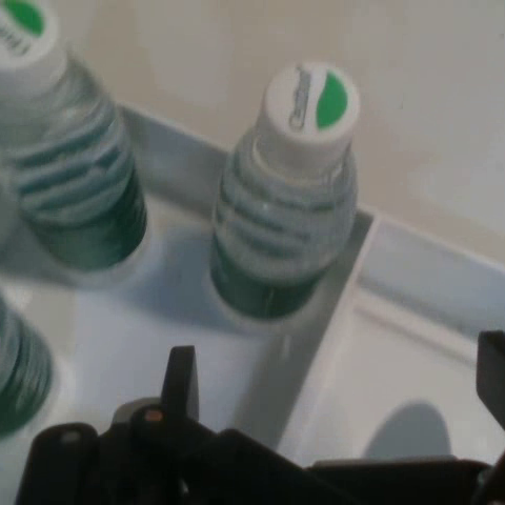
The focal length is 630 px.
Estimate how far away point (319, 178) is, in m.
0.226
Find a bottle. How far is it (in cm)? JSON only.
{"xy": [287, 199], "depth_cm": 23.8}
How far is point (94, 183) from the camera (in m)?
0.268
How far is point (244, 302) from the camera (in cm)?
33.6
